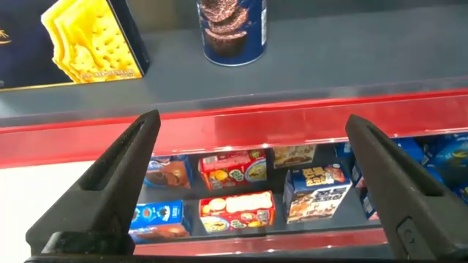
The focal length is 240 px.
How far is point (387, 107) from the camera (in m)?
0.205
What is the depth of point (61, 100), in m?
0.227
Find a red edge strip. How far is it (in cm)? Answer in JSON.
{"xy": [304, 121], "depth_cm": 21.2}
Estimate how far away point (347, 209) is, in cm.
53.7
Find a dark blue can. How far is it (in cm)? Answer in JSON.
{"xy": [232, 18], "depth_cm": 20.4}
